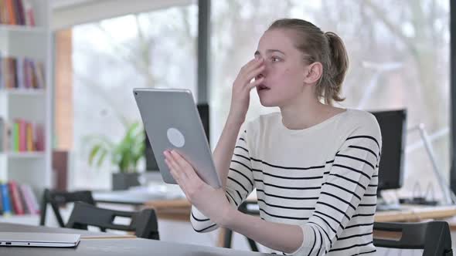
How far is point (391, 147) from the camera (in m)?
3.232
